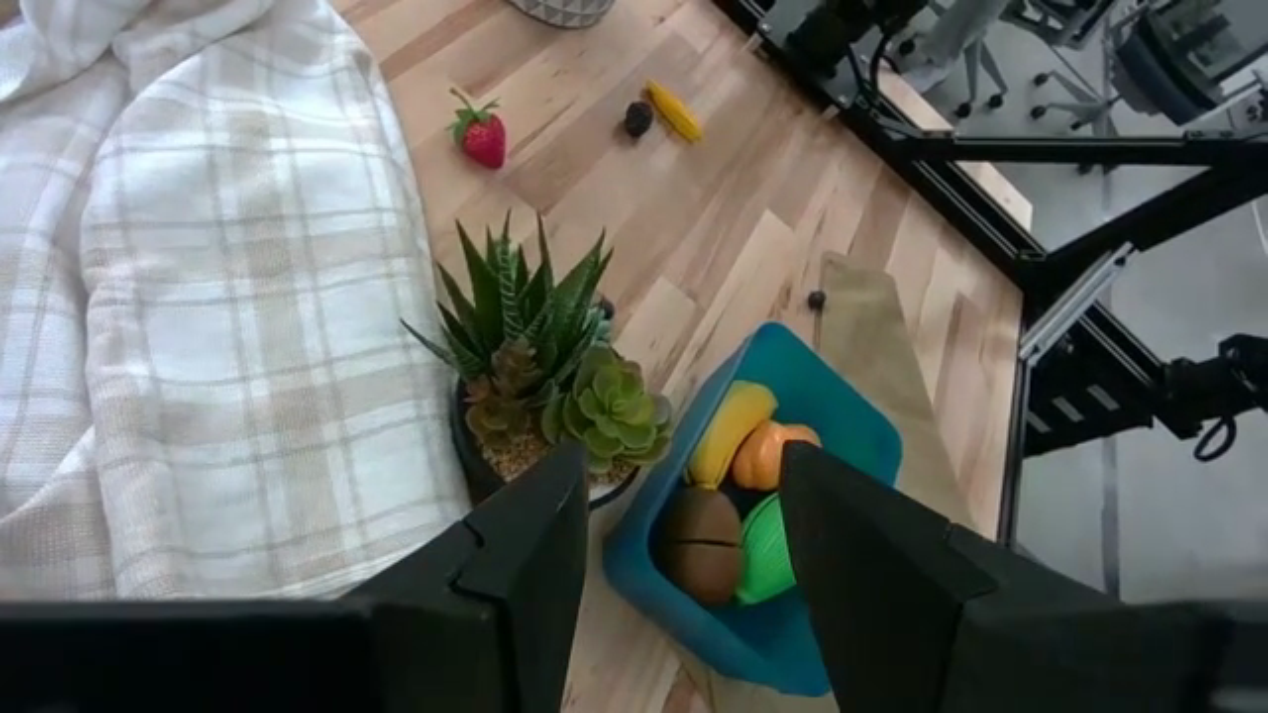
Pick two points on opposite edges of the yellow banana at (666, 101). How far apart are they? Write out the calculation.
Physical size ≈ 6.4 cm
Edges: (649, 81), (697, 139)
Size in the image = √((697 - 649)² + (139 - 81)²) = 75 px
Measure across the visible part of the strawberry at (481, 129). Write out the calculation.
Physical size ≈ 3.7 cm
Edges: (450, 129), (504, 129)
Size in the image = 504 - 450 = 54 px
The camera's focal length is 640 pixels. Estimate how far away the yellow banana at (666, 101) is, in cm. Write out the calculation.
Distance = focal length × physical size / size in the image = 640 × 6.4 / 75 = 54.6 cm
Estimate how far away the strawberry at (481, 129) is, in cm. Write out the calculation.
Distance = focal length × physical size / size in the image = 640 × 3.7 / 54 = 43.9 cm
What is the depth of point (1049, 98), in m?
3.276
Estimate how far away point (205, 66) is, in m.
0.332
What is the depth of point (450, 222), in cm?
40.5
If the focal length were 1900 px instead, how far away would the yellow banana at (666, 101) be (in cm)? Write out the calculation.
Distance = focal length × physical size / size in the image = 1900 × 6.4 / 75 = 162.1 cm
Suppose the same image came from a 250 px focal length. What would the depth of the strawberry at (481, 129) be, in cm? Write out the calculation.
Distance = focal length × physical size / size in the image = 250 × 3.7 / 54 = 17.1 cm
